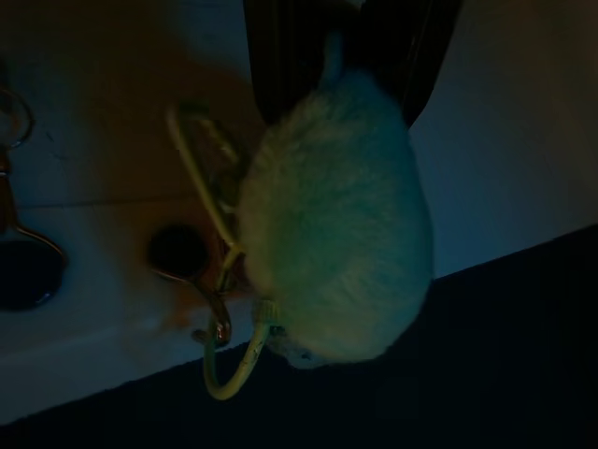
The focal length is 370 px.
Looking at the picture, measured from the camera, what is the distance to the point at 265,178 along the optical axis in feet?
0.23

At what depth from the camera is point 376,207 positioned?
6.5 cm

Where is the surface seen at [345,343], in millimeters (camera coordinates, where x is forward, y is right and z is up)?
(70, 9, -21)

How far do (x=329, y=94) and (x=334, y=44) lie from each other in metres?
0.01

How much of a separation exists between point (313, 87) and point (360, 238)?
30 mm

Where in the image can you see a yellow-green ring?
(202, 169)

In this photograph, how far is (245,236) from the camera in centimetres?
7.4

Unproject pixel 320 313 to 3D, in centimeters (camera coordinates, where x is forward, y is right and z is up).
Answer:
(6.8, 0.4, -1.5)

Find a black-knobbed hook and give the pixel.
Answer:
(177,250)

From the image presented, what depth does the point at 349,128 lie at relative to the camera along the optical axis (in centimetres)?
6.5

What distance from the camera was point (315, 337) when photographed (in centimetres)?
7.1

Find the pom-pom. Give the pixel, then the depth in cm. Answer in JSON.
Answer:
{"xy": [337, 235], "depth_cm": 6.4}

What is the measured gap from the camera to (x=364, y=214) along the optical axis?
6.5 centimetres

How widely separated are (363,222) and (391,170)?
0.01 m

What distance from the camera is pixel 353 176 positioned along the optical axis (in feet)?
0.21

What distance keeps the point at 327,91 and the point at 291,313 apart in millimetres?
41

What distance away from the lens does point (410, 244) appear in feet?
0.22
